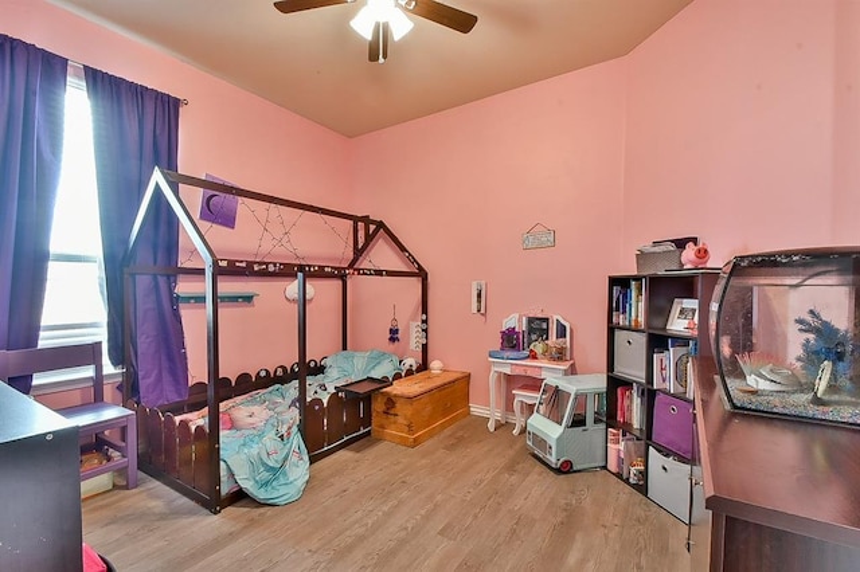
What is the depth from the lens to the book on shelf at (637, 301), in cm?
240.4
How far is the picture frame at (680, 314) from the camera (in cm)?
215.2
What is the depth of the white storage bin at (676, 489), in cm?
204.7
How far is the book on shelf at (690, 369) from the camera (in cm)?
205.2
